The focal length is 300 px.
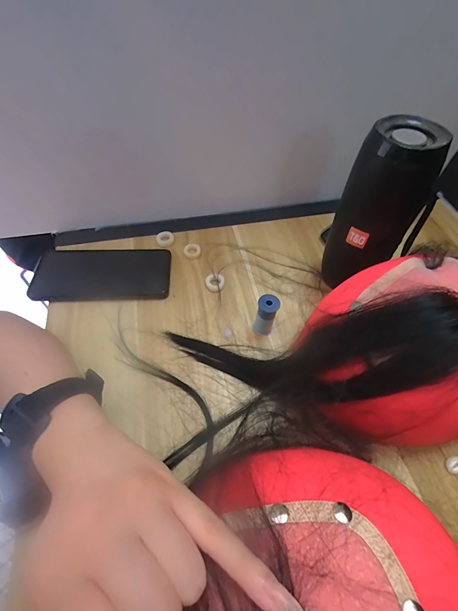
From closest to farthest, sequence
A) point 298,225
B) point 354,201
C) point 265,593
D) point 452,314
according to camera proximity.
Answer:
point 265,593, point 452,314, point 354,201, point 298,225

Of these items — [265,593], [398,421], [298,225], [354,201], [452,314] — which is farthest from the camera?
[298,225]

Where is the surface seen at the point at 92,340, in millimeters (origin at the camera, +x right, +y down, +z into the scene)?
(-147, 38, 319)

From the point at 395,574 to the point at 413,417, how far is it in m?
0.110

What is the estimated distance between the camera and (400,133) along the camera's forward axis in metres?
0.248

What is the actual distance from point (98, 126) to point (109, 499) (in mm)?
221

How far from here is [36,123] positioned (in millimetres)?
171

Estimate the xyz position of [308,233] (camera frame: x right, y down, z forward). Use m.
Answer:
(0.114, -0.103, 0.427)

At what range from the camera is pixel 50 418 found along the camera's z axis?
0.204m

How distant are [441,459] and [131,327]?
329 mm

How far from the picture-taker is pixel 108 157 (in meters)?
0.255

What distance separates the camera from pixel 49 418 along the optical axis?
0.204 m

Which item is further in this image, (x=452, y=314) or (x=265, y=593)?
(x=452, y=314)

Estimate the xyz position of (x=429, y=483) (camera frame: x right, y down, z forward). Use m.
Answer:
(0.171, 0.152, 0.253)

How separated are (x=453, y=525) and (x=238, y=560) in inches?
8.30

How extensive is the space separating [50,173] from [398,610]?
36.4 centimetres

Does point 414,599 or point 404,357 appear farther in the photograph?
point 404,357

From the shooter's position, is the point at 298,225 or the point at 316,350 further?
the point at 298,225

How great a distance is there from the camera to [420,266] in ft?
0.754

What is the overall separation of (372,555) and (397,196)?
0.264m

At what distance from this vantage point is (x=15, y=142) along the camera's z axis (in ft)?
0.664

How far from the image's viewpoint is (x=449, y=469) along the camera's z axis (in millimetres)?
261

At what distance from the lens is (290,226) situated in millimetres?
433
